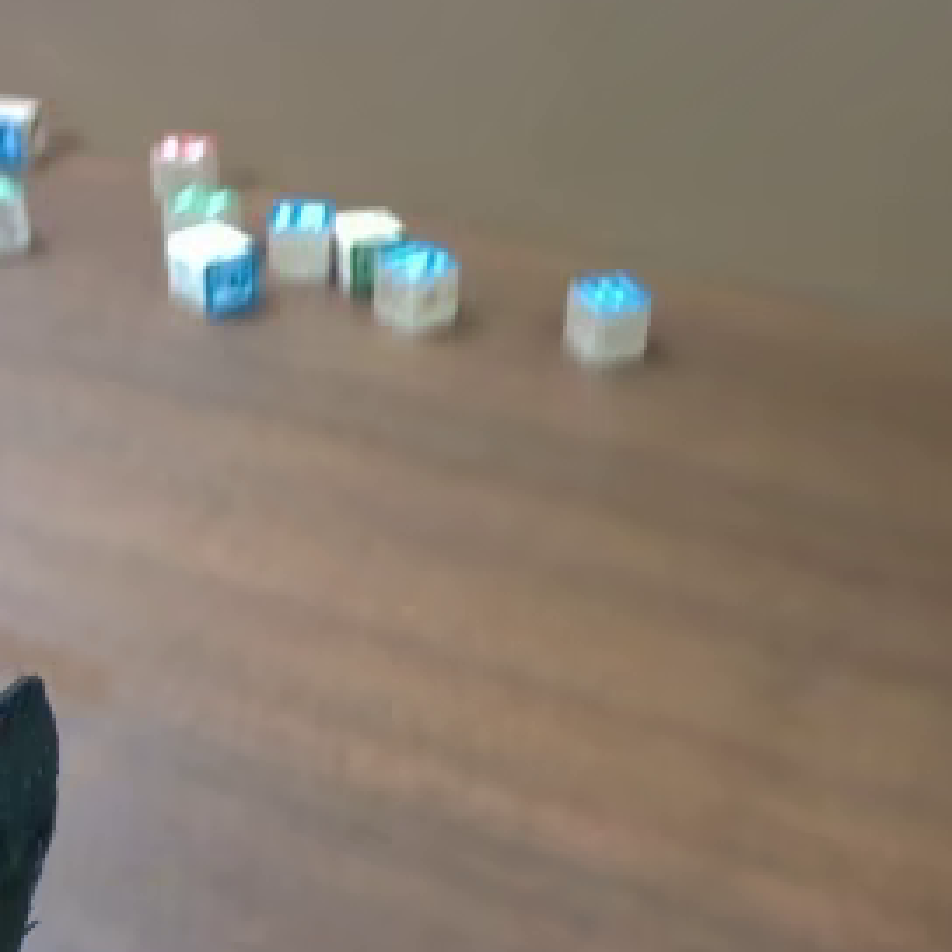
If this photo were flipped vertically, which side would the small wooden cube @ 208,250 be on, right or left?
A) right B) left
B) left

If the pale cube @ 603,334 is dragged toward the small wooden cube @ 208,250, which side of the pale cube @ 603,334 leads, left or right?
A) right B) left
B) left

